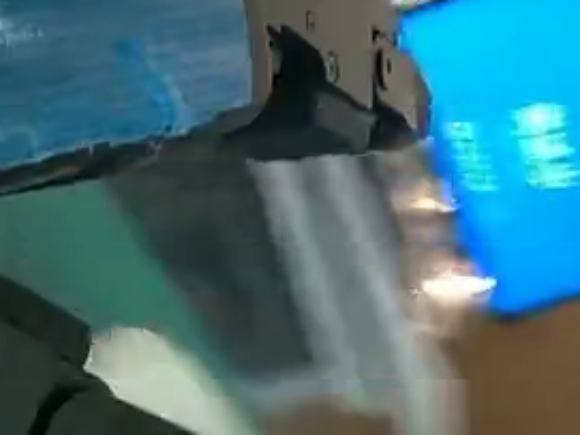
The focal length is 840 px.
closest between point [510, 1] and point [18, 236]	Point [18, 236].
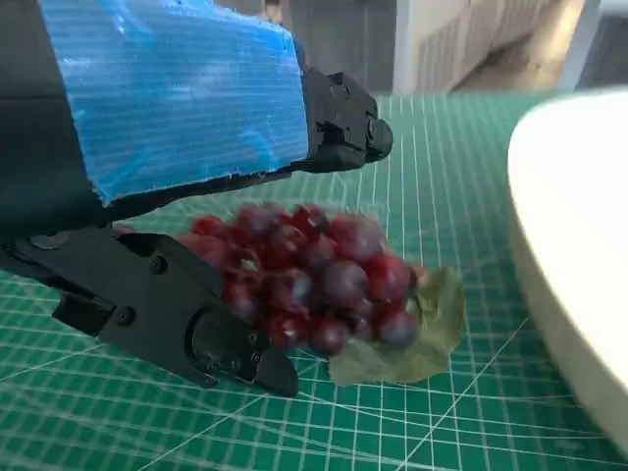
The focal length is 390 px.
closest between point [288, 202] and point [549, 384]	Point [549, 384].
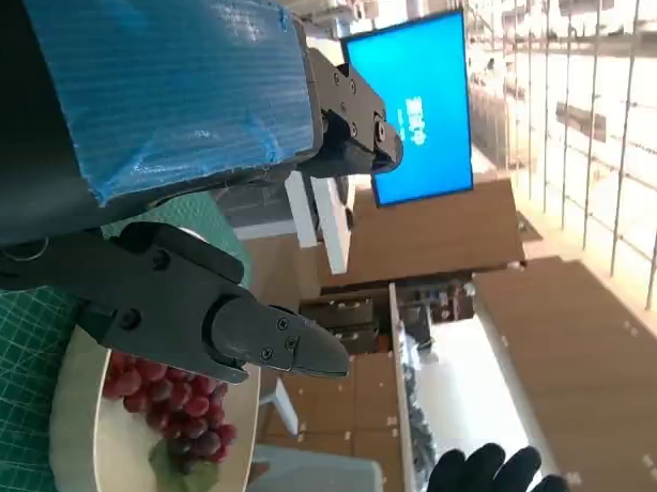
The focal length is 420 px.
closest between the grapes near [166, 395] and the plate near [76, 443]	The plate.
